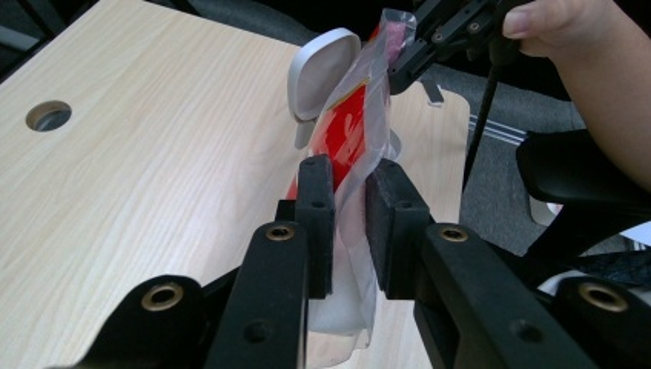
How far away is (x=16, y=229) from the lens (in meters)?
0.336

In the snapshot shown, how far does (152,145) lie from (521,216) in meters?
1.152

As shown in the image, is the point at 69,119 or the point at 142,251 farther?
the point at 69,119

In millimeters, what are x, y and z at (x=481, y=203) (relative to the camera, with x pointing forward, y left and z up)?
(1135, -532, -65)

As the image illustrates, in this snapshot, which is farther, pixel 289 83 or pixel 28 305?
pixel 28 305

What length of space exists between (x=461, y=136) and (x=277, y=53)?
11.65 inches

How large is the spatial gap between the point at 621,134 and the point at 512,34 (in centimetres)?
20.0

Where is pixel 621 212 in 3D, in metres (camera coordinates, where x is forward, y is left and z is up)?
(0.376, -0.336, -0.032)

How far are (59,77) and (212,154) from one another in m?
0.243

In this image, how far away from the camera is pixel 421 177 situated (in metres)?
0.420

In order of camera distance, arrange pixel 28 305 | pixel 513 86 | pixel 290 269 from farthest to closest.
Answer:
pixel 513 86
pixel 28 305
pixel 290 269

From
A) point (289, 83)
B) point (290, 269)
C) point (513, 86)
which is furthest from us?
point (513, 86)

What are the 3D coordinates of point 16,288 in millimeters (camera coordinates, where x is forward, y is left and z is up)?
(310, 289, -97)

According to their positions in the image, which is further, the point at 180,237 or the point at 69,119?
the point at 69,119

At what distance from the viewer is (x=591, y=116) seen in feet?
1.123

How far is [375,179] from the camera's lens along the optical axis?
101 millimetres

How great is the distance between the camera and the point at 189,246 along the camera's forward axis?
1.136 ft

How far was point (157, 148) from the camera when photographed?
15.76 inches

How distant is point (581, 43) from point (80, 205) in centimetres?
50.2

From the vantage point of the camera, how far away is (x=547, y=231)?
51.0cm

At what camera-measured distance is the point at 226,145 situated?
16.24 inches

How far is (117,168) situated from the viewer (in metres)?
0.382

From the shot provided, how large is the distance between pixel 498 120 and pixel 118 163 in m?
1.353
